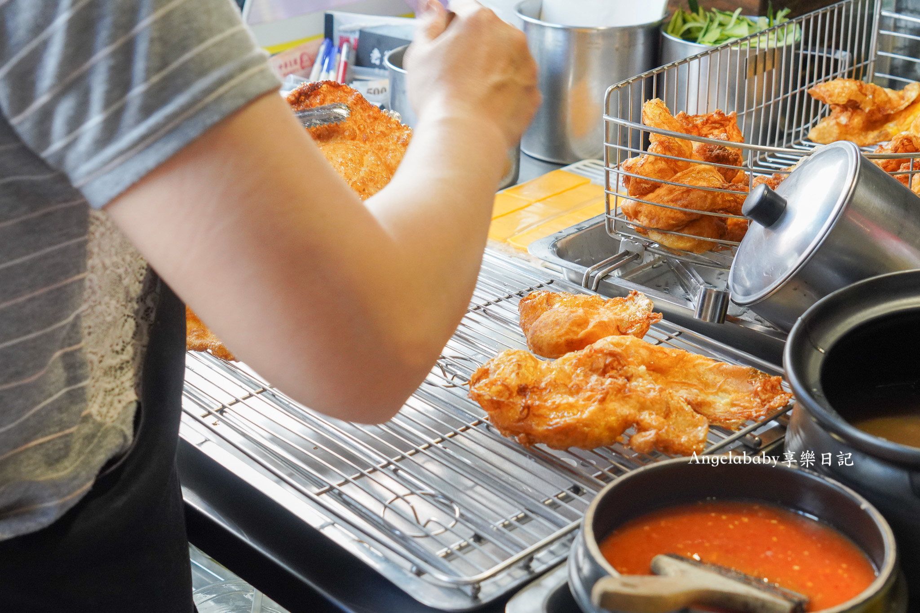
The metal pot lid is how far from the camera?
987 mm
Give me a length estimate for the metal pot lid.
149 mm
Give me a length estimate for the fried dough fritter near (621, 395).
229 mm
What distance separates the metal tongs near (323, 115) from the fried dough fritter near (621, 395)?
428 mm
